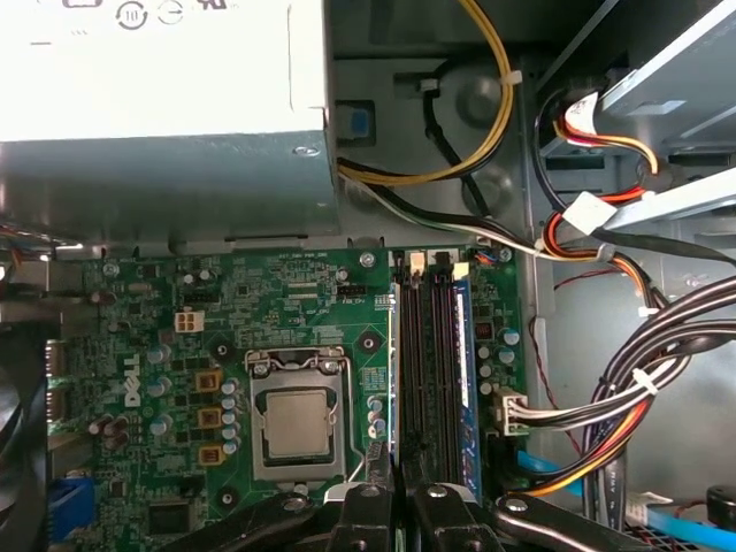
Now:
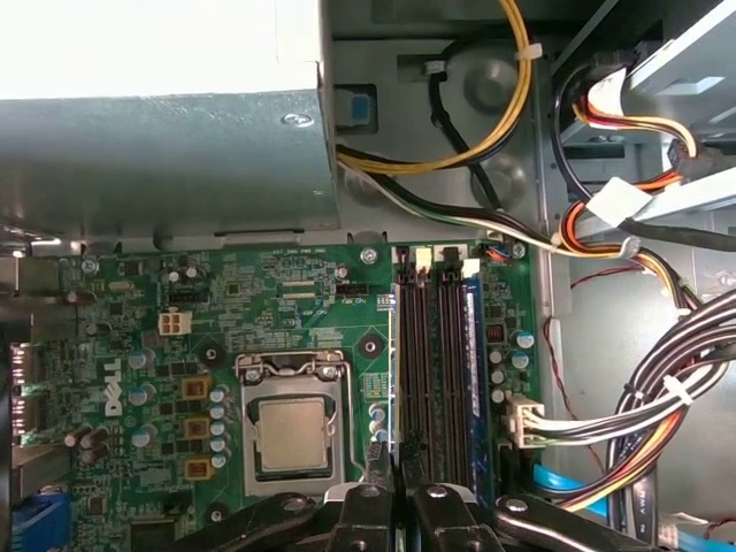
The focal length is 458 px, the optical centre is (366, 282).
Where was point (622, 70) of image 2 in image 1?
[594, 94]
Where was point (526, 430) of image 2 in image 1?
[510, 419]
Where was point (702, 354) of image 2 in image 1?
[668, 349]
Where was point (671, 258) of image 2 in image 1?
[643, 262]
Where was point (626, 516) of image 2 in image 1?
[598, 495]
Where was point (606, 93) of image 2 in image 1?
[581, 114]
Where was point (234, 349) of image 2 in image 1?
[243, 345]
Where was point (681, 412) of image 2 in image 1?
[648, 401]
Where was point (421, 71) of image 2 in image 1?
[416, 88]
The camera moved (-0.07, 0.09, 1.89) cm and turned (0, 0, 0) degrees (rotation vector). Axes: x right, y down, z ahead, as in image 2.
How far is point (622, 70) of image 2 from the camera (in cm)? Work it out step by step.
Match in image 1: (594, 94)
Lens distortion: small
Without the rotation = (594, 94) rotated by (0, 0, 0) degrees = (594, 94)
Disparity in x = 594 - 622 = -28 px
Pixels from centre = 594 - 366 = 228 px
Depth = (focal length * move right - pixels from centre * move ahead) / disparity = (458 * (-0.07) - 228 * 1.89) / (-28) = (-32.06 - 430.92) / (-28) = -462.98 / (-28) = 16.5 cm
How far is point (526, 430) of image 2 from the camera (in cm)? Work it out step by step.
Match in image 1: (510, 419)
Lens distortion: small
Without the rotation = (510, 419) rotated by (0, 0, 0) degrees = (510, 419)
Disparity in x = 510 - 526 = -16 px
Pixels from centre = 510 - 366 = 144 px
Depth = (focal length * move right - pixels from centre * move ahead) / disparity = (458 * (-0.07) - 144 * 1.89) / (-16) = (-32.06 - 272.16) / (-16) = -304.22 / (-16) = 19.0 cm
